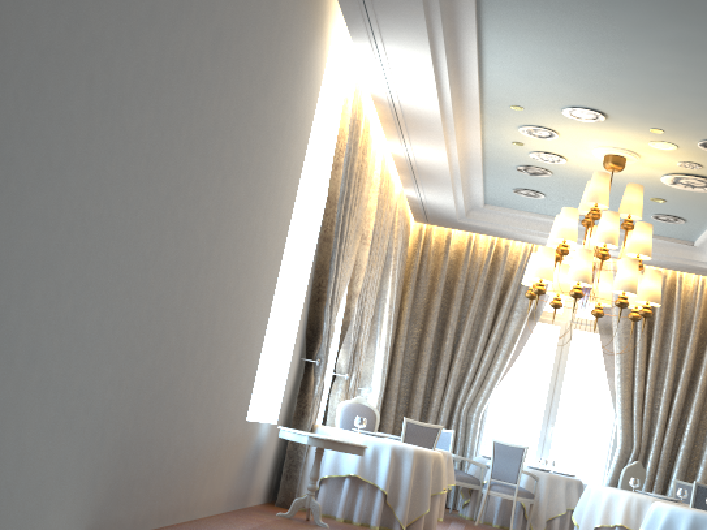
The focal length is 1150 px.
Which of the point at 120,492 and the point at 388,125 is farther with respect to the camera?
the point at 388,125

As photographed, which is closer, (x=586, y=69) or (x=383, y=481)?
(x=586, y=69)

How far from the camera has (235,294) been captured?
27.5 feet

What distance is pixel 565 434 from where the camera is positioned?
23526 millimetres

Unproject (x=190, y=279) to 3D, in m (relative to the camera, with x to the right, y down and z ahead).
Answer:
(-1.02, 0.09, 7.18)

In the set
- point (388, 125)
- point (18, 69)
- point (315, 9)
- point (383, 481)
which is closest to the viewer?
point (18, 69)

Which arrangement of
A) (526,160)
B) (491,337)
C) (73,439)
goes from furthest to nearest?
(491,337) > (526,160) > (73,439)

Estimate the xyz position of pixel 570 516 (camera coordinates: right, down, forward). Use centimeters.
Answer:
(286, 331, 1534)

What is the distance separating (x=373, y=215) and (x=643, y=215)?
3.91 meters

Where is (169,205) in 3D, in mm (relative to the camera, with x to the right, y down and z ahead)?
(-1038, -339, 6491)

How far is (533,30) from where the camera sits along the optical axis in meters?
9.37

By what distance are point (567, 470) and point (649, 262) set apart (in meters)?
7.84

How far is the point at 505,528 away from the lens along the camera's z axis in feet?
50.0

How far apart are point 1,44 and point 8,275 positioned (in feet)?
3.14

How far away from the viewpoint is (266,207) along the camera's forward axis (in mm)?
8808

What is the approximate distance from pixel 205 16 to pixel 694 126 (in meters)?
6.06

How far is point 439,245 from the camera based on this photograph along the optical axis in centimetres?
1762

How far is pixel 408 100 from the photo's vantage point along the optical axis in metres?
11.2

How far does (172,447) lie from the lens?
7.51 metres

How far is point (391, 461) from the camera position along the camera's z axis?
11047mm

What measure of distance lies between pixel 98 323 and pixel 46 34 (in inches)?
66.9

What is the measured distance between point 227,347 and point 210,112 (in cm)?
216

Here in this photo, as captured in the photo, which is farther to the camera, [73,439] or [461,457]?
[461,457]
